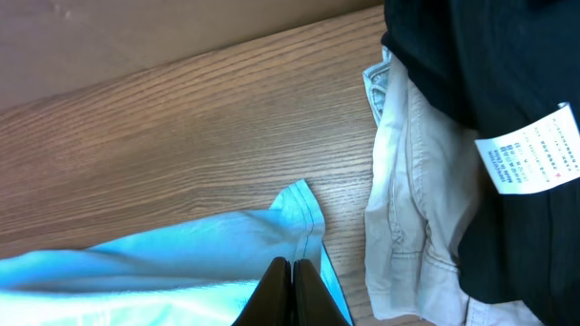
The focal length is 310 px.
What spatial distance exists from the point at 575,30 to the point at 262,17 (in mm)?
259

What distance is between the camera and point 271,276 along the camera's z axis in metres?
0.08

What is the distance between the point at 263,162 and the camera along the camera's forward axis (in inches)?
12.33

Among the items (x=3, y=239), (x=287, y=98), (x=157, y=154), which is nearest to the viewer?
(x=287, y=98)

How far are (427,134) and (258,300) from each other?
0.514 feet

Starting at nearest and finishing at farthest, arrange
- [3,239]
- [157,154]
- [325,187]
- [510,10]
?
[510,10], [325,187], [157,154], [3,239]

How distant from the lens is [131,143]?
0.35 meters

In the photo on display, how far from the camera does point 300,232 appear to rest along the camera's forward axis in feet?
0.95

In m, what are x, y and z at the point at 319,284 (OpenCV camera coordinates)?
(0.007, 0.029, 0.074)

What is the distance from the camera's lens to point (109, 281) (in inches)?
12.28

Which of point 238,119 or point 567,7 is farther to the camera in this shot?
point 238,119

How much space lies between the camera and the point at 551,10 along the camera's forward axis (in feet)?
0.36

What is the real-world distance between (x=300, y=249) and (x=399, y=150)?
5.11 inches

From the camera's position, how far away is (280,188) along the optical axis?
30.5cm

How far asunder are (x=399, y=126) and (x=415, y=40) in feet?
0.29

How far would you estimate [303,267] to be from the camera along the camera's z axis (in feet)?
0.28

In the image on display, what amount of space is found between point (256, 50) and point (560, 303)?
1.033ft

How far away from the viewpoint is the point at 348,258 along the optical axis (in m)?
0.28

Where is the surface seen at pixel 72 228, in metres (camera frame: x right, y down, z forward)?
(-0.248, 0.074, 0.351)

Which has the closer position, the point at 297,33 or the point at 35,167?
the point at 297,33

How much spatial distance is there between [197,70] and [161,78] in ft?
0.15

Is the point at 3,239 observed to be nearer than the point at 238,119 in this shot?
No

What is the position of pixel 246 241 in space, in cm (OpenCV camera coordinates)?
(-4.1, 7.5, 29.4)
